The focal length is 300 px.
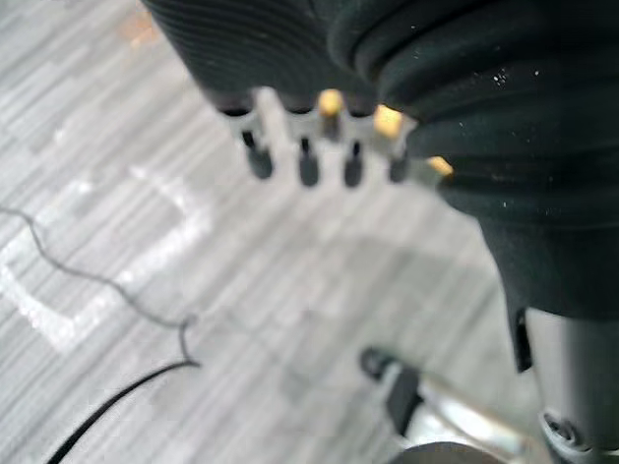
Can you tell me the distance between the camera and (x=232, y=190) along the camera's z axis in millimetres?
662

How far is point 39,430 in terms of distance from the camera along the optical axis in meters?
0.537

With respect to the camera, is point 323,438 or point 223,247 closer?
point 323,438

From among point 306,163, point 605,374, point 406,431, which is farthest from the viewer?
point 406,431

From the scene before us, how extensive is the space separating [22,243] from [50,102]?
387 millimetres

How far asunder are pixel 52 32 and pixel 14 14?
0.215 m

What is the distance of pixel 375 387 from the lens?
0.505 m

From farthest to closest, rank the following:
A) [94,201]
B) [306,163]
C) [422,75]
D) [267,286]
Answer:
1. [94,201]
2. [267,286]
3. [306,163]
4. [422,75]

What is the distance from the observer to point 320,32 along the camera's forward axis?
0.255 ft

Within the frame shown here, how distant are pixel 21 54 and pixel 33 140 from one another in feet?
1.086

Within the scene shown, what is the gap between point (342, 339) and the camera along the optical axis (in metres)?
0.537

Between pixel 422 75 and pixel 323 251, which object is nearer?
pixel 422 75

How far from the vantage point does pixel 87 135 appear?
0.754 meters

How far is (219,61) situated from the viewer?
0.089m

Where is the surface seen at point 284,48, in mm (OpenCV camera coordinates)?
(-7, -51, 84)

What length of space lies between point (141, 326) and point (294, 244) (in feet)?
1.105

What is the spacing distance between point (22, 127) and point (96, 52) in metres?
0.276

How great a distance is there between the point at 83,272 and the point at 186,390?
33.3cm

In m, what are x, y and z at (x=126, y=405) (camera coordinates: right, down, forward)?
(-0.329, 0.313, 0.540)

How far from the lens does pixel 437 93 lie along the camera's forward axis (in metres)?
0.065

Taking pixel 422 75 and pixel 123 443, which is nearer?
pixel 422 75

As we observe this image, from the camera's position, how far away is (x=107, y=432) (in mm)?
528

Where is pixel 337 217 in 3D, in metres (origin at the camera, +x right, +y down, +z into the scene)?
(0.058, -0.030, 0.614)
